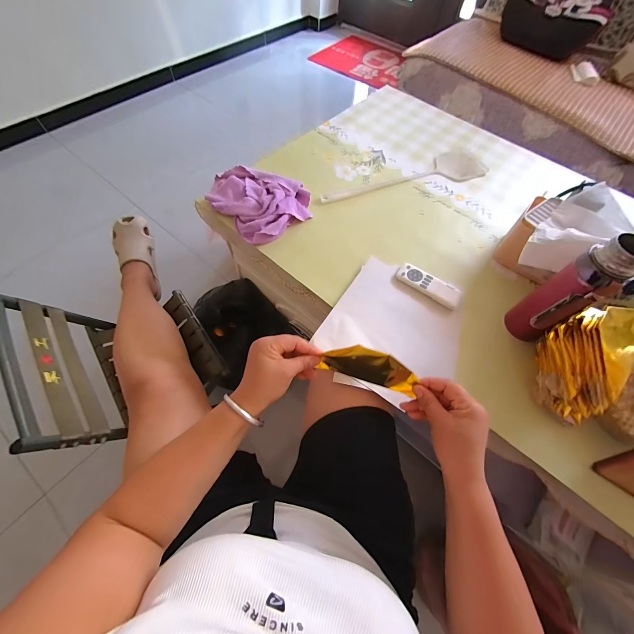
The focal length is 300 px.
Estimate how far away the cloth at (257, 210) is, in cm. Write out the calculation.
Opposite edges: (216, 174), (280, 236)
Physical span ≈ 19.6 cm
Span in pixels = √((280 − 216)² + (236 − 174)²) = 89 px
Distance = focal length × physical span ÷ span in pixels = 300 × 19.6 ÷ 89 = 66.1 cm
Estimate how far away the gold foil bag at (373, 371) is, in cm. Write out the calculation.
Opposite edges: (324, 352), (417, 382)
Physical span ≈ 13.3 cm
Span in pixels = √((417 − 324)² + (382 − 352)²) = 98 px
Distance = focal length × physical span ÷ span in pixels = 300 × 13.3 ÷ 98 = 40.7 cm
